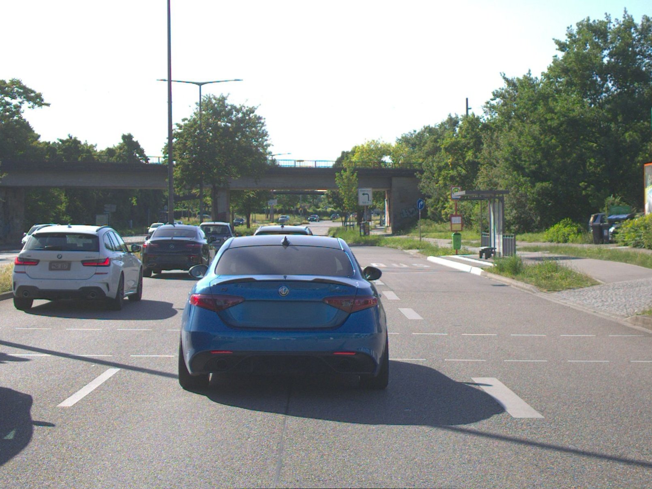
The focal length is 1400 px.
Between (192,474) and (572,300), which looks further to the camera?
(572,300)

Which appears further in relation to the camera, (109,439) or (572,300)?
(572,300)

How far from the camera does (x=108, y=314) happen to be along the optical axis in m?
23.0

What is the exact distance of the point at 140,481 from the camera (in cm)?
838

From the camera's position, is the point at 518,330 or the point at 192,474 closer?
the point at 192,474

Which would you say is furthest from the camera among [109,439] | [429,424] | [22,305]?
[22,305]

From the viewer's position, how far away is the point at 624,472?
886 cm

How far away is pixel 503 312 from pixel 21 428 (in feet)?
52.2

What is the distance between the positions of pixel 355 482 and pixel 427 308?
17.8 meters

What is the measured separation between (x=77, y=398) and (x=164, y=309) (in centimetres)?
1230

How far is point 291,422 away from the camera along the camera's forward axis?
35.7ft

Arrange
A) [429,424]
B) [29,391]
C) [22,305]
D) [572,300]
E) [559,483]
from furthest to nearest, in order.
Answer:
[572,300]
[22,305]
[29,391]
[429,424]
[559,483]

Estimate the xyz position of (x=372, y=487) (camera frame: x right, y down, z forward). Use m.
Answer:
(0.28, 1.42, 8.25)

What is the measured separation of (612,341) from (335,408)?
8526 mm

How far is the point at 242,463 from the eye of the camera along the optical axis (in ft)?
29.7

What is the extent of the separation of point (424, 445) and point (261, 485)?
1829mm

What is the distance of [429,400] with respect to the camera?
12.3 metres

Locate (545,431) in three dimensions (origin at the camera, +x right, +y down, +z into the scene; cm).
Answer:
(165, 140, 1053)

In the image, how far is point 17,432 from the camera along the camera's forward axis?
1026 centimetres

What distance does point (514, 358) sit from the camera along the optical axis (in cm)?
1653

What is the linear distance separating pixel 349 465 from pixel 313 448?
0.59 metres

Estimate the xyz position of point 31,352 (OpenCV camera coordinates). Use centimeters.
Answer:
(-346, 125, 1639)

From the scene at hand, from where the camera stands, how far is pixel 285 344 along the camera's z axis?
37.3ft
